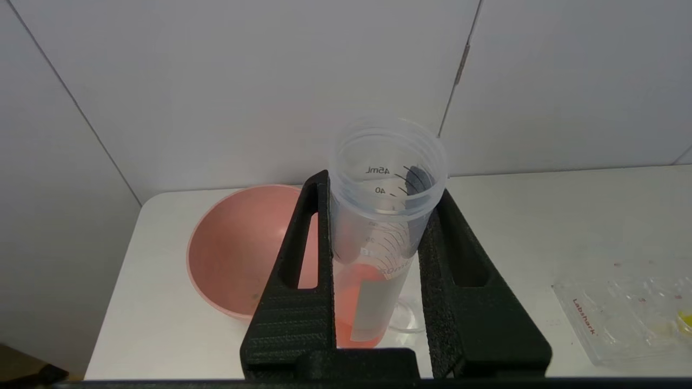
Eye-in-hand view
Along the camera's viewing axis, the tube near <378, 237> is 10.1 centimeters out.
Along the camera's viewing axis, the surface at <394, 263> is 11.1 centimeters out.
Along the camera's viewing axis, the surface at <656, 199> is 48.7 centimeters out.
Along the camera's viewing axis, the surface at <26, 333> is 79.0 centimeters out.
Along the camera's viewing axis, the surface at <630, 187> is 50.0 centimeters out.
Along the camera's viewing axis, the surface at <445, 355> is 7.5 centimeters out.
